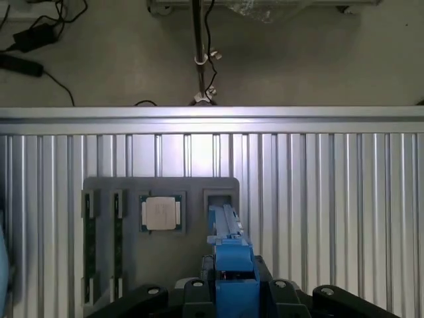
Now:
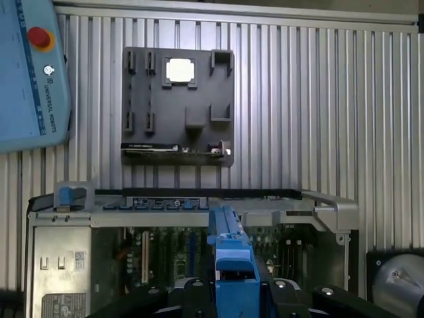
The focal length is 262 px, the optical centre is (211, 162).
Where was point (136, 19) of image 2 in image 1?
[101, 136]
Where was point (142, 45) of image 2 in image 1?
[110, 173]
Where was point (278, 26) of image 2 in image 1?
[301, 132]
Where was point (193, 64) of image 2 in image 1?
[179, 203]
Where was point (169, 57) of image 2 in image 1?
[145, 196]
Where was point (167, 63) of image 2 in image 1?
[142, 204]
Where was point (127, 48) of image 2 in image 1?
[89, 180]
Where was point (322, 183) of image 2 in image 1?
out of view
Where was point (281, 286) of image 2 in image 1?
on the gripper
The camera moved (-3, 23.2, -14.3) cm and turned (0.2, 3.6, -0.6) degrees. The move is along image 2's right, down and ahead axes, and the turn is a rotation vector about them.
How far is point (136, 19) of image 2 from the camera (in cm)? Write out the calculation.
Same point in image 1: (101, 136)
Lens distortion: small
With the camera's turn undone = (101, 136) rotated by (-0.2, -3.6, 0.6) degrees = (81, 135)
Disparity in y = 135 − 19 = 116 px
Pixels from centre = 135 − 162 = -27 px
Depth = (focal length × move down − pixels from centre × move ahead) ÷ disparity = (262 × 23.2 − (-27) × (-14.3)) ÷ 116 = (6078.4 − 386.1) ÷ 116 = 5692.3 ÷ 116 = 49.1 cm
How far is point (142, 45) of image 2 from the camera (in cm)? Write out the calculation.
Same point in image 1: (110, 173)
Lens distortion: small
With the camera's turn undone = (110, 173) rotated by (-0.2, -3.6, 0.6) degrees = (90, 173)
Disparity in y = 173 − 45 = 128 px
Pixels from centre = 173 − 162 = 11 px
Depth = (focal length × move down − pixels from centre × move ahead) ÷ disparity = (262 × 23.2 − 11 × (-14.3)) ÷ 128 = (6078.4 − (-157.3)) ÷ 128 = 6235.7 ÷ 128 = 48.7 cm
